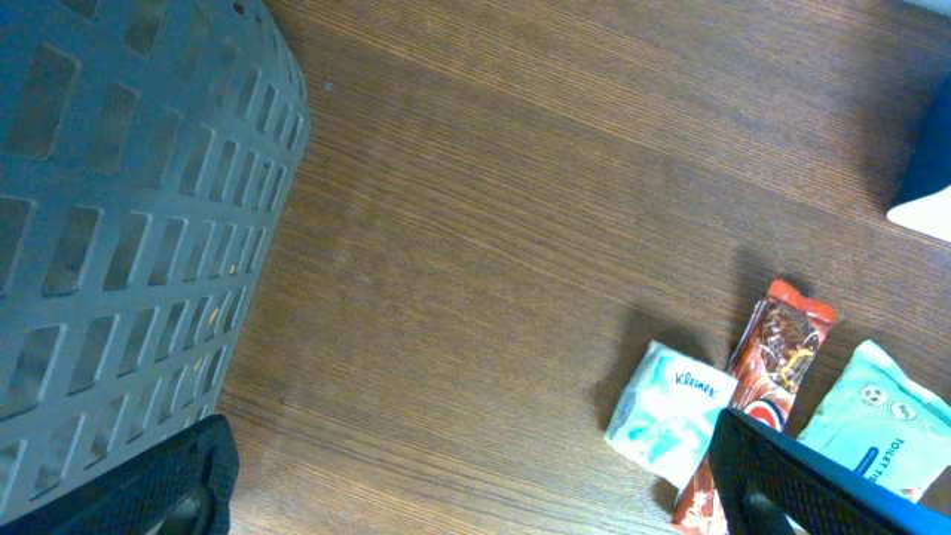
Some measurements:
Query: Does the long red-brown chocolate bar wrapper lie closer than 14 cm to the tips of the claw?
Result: no
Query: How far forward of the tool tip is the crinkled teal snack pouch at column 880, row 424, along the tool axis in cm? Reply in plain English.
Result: 14.3 cm ahead.
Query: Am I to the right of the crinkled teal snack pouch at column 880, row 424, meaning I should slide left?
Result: no
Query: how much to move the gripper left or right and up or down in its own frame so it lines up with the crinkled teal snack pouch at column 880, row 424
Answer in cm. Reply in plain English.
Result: Go 23.9 cm to the right and 13.4 cm down.
